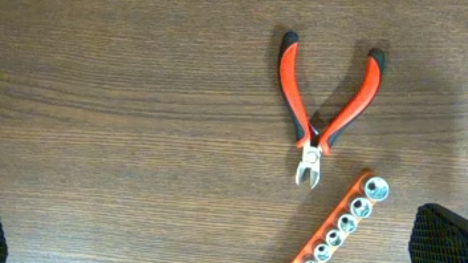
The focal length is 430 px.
Input: how far sideways is the orange socket rail from the tool tip
Give it in cm.
Output: right: 10.8 cm
Input: Is the pliers less than 13 cm from where the fingers end?
Output: no
Input: From this vantage point, how far off is the orange socket rail, in cm?
Output: ~29.5 cm
